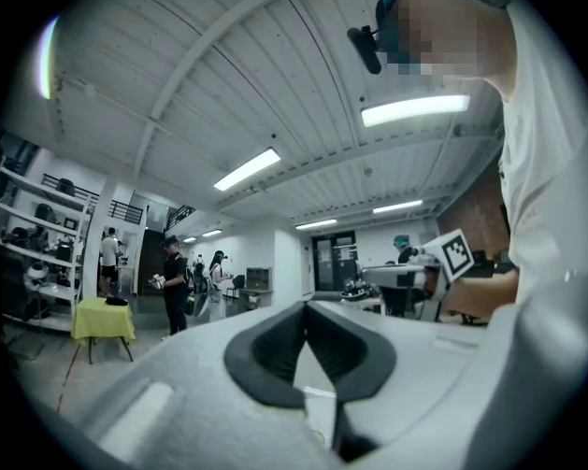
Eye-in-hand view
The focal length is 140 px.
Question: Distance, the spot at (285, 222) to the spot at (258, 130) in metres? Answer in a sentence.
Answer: Measured in 3D, the distance from the spot at (285, 222) to the spot at (258, 130) is 3.07 metres.

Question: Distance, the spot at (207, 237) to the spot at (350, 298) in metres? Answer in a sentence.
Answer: Measured in 3D, the distance from the spot at (207, 237) to the spot at (350, 298) is 5.47 metres.

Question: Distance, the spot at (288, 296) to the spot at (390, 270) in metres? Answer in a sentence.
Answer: Measured in 3D, the distance from the spot at (288, 296) to the spot at (390, 270) is 4.24 metres.

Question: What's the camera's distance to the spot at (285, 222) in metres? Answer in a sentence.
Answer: Measured from the camera, the spot at (285, 222) is 4.51 metres away.

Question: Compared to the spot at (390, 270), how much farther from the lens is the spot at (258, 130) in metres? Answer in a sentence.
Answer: Along the optical axis, the spot at (258, 130) is offset behind the spot at (390, 270) by 1.42 metres.

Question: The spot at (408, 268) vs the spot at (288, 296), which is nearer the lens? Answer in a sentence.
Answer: Of the spot at (408, 268) and the spot at (288, 296), the camera is closer to the spot at (408, 268).

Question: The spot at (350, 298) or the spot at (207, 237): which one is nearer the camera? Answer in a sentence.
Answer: When the spot at (350, 298) and the spot at (207, 237) are compared by distance to the camera, the closer is the spot at (350, 298).

